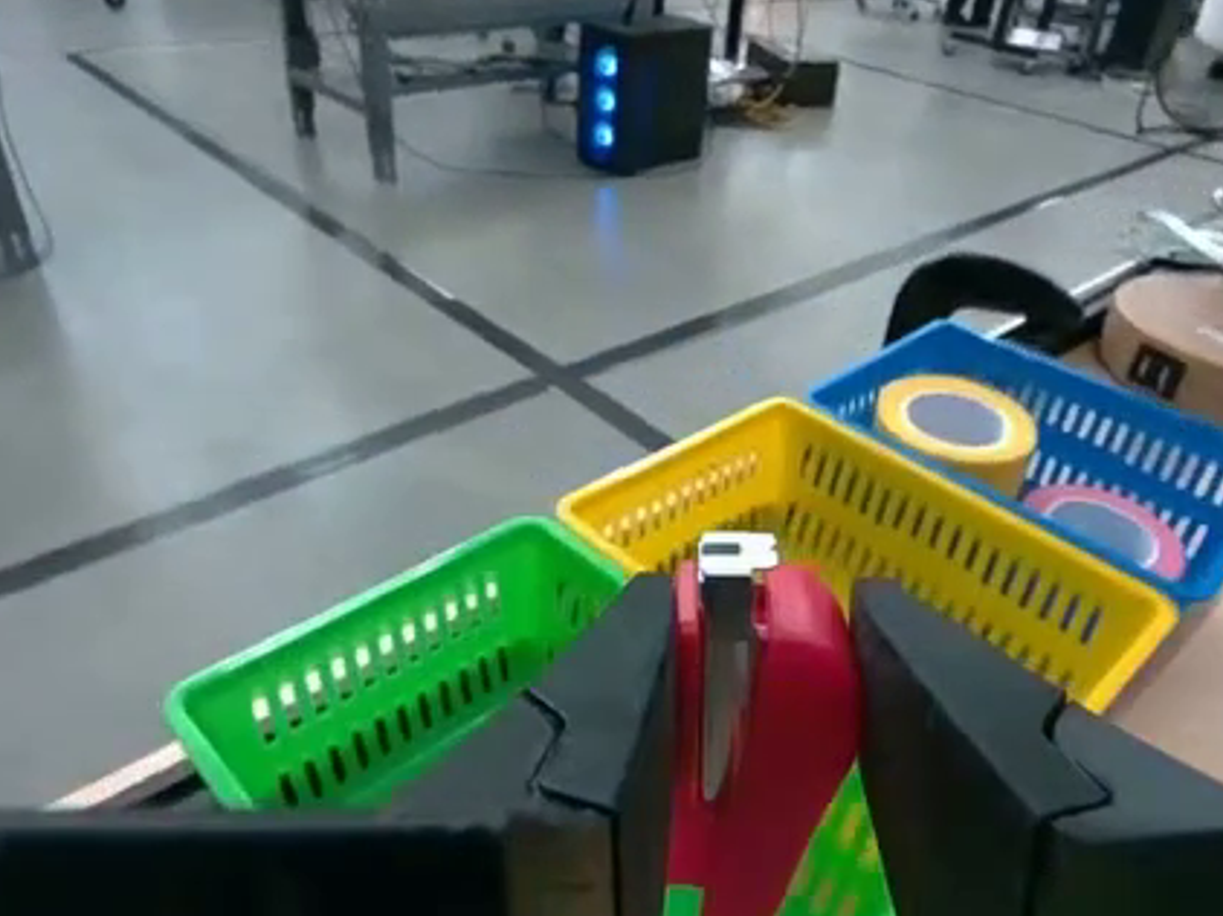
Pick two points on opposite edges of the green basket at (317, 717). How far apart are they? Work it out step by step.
Physical span ≈ 11.3 cm
Opposite edges: (204, 780), (621, 571)
Apparent span = √((621 - 204)² + (780 - 571)²) = 466 px
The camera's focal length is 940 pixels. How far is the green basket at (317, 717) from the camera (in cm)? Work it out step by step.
Distance = focal length × physical span / apparent span = 940 × 11.3 / 466 = 22.8 cm
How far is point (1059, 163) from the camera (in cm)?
416.0
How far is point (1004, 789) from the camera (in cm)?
6.4
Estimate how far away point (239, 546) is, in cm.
164.5
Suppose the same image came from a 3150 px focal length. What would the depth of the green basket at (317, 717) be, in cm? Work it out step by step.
Distance = focal length × physical span / apparent span = 3150 × 11.3 / 466 = 76.4 cm
